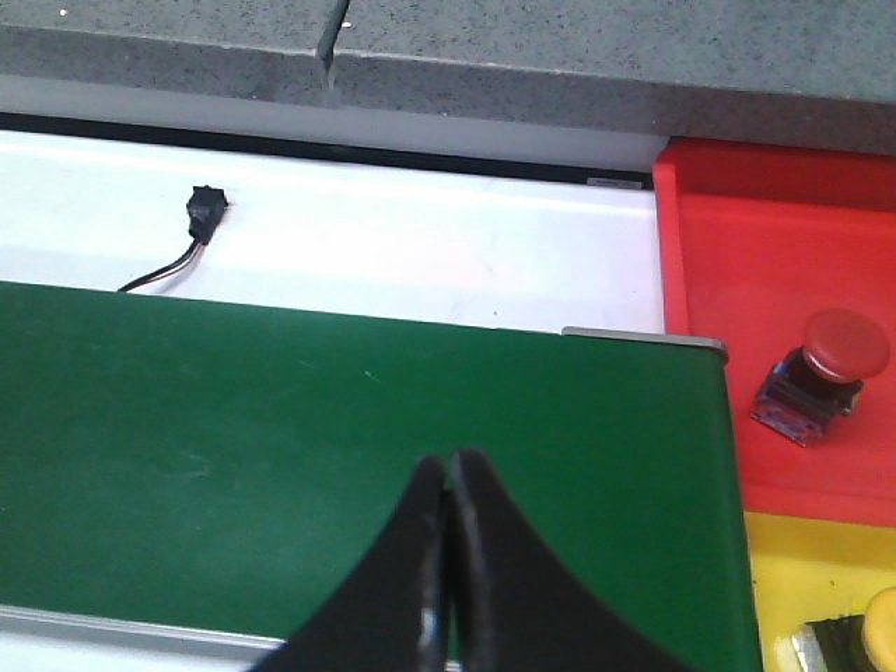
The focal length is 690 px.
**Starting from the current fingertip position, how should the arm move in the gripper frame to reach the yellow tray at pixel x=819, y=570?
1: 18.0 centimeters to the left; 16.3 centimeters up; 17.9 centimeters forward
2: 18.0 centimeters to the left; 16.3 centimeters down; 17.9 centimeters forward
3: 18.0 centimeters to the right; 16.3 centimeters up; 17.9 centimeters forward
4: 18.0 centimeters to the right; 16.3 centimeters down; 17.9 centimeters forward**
4

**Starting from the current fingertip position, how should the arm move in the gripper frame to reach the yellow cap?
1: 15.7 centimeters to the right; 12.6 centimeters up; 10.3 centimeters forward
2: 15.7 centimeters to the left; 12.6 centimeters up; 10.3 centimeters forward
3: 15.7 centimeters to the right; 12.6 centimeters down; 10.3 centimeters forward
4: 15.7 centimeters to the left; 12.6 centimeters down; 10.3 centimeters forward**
3

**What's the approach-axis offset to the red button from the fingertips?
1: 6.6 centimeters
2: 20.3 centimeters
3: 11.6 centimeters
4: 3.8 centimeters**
2

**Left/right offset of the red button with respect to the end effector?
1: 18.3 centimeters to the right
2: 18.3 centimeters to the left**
1

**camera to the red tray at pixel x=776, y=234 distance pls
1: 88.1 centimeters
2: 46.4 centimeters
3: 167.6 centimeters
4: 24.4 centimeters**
2

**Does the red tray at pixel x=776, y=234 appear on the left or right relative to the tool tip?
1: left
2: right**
2

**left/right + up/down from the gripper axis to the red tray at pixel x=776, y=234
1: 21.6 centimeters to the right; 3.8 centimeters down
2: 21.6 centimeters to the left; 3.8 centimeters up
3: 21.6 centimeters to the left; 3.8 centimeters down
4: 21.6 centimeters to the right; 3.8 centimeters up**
1

